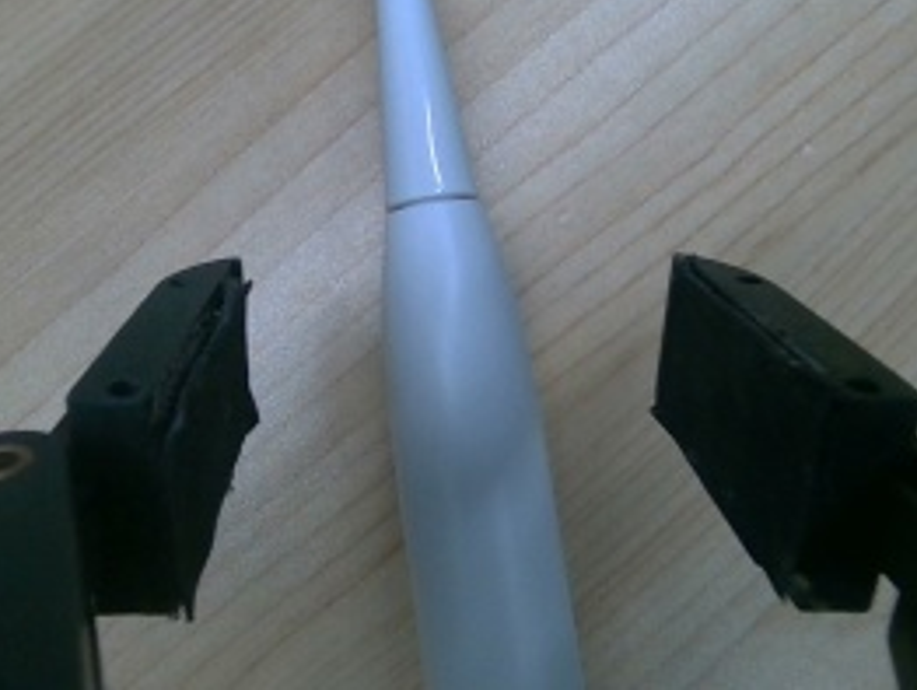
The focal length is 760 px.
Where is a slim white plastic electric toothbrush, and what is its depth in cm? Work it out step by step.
Position in the image: (460, 376)
Edges: (381, 282), (503, 265)
Span in pixels = sqrt((503 - 381)**2 + (282 - 265)**2) = 123 px
Actual span ~ 2.0 cm
Depth = focal length * actual span / span in pixels = 760 * 2.0 / 123 = 12.4 cm
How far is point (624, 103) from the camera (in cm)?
13.9
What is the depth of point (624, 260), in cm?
13.6
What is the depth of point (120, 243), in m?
0.147
